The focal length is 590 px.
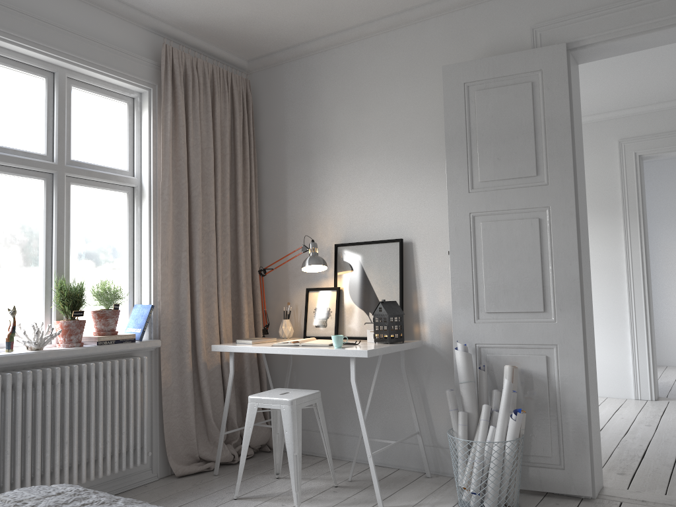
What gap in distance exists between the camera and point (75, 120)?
3320 mm

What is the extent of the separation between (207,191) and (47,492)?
2.59 m

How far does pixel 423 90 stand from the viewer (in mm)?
3586

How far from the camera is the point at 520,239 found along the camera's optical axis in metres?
3.12

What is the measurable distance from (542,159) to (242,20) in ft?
6.62

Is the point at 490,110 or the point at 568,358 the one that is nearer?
the point at 568,358

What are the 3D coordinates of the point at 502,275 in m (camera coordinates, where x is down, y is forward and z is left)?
(0.13, 3.15, -0.88)

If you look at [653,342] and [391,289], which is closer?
[391,289]

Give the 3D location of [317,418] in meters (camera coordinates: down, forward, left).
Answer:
(0.94, 3.28, 0.11)

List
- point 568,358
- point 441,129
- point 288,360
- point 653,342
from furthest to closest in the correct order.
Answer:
point 653,342, point 288,360, point 441,129, point 568,358

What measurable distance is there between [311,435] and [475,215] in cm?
184

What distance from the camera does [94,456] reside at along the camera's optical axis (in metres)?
3.06

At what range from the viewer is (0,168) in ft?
9.61

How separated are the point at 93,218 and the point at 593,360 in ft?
9.47

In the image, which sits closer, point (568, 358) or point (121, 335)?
point (568, 358)

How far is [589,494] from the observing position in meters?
2.91

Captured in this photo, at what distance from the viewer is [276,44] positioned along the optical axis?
159 inches

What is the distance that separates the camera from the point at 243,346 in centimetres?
339

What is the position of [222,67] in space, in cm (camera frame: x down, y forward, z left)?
(-131, 418, 82)

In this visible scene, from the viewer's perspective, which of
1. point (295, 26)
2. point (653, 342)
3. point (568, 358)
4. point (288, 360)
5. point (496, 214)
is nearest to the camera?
point (568, 358)

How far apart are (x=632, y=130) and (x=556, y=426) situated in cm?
382

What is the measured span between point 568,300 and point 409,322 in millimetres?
950

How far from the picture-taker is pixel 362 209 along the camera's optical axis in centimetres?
379
